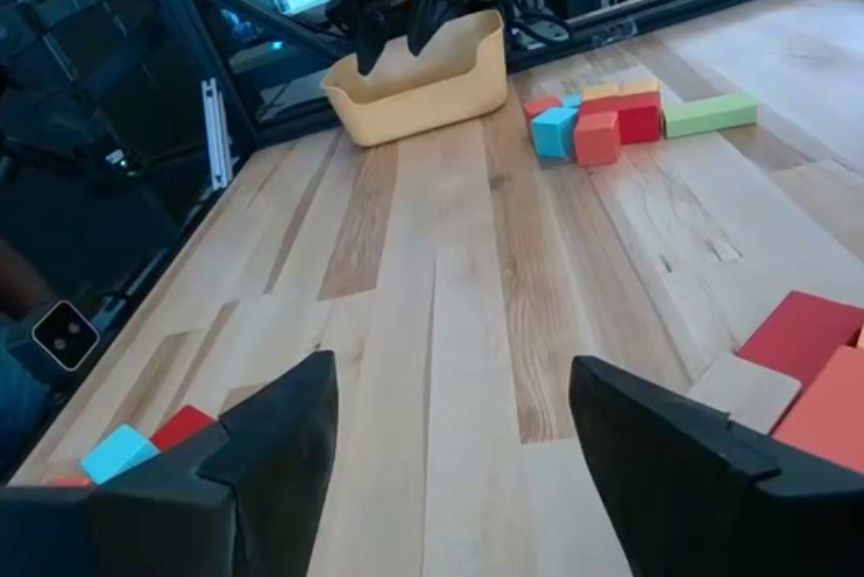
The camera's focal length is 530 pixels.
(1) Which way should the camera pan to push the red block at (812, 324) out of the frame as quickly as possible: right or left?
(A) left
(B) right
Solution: (A) left
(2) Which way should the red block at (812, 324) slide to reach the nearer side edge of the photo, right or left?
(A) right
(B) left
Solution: (A) right
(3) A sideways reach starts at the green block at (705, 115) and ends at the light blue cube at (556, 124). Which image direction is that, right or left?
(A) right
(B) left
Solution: (B) left
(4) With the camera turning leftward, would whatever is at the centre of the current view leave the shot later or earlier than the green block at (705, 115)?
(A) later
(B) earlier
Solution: (A) later
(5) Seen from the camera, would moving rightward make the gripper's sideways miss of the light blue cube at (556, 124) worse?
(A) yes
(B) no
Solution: (B) no
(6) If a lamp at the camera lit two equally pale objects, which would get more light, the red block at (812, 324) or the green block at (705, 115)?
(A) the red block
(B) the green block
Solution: (A) the red block
